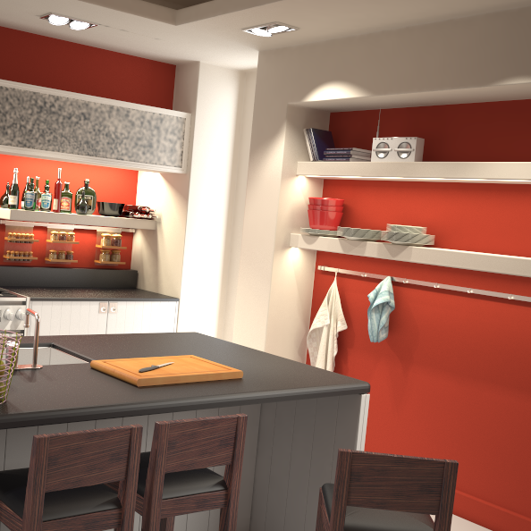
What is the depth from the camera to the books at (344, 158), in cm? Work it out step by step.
Edge pixels: (324, 157), (370, 157)
Real size parallel to the image plane ≈ 32.6 cm
Apparent size = 370 - 324 = 46 px
Focal length ≈ 790 px
Depth = focal length × real size / apparent size = 790 × 32.6 / 46 = 559.9 cm
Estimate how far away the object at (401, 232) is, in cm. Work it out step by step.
Edge pixels: (386, 231), (420, 232)
Real size parallel to the image plane ≈ 22.1 cm
Apparent size = √((420 - 386)² + (232 - 231)²) = 34 px
Depth = focal length × real size / apparent size = 790 × 22.1 / 34 = 513.5 cm
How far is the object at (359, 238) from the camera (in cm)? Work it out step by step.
Edge pixels: (342, 237), (380, 237)
Real size parallel to the image plane ≈ 26.3 cm
Apparent size = 380 - 342 = 38 px
Depth = focal length × real size / apparent size = 790 × 26.3 / 38 = 546.8 cm
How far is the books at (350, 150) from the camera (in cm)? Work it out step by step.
Edge pixels: (324, 151), (371, 151)
Real size parallel to the image plane ≈ 33.0 cm
Apparent size = 371 - 324 = 47 px
Depth = focal length × real size / apparent size = 790 × 33.0 / 47 = 554.7 cm
